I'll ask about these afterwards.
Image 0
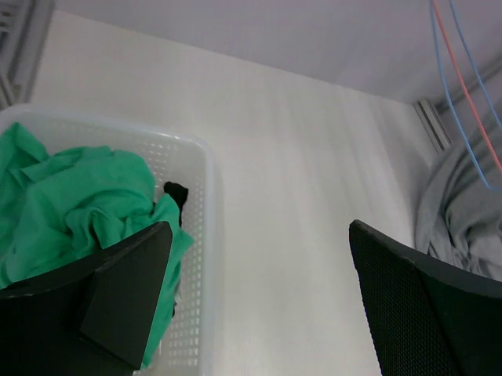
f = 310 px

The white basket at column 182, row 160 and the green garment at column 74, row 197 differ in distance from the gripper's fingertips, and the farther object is the white basket.
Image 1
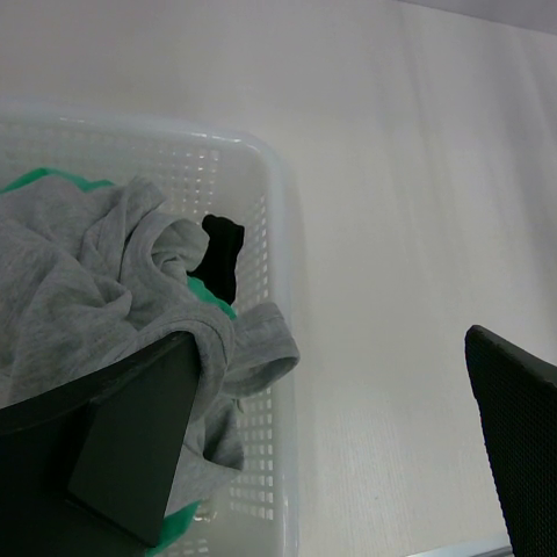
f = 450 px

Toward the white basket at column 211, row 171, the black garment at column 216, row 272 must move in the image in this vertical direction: up.
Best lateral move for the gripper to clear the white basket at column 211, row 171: right.
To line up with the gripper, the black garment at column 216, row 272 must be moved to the right in this image.
